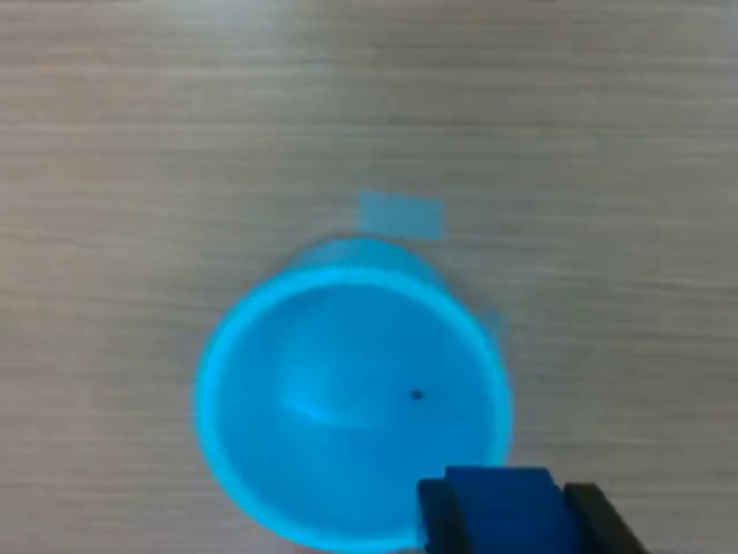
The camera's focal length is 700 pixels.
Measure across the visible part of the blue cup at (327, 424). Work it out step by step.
Physical span: about 10.0 cm
Opposite edges: (243, 508), (455, 299)
Span in pixels = sqrt((455 - 243)^2 + (508 - 299)^2) = 298 px
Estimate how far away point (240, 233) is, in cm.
28.1
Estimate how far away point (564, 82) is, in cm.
26.1
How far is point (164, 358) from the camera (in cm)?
29.8
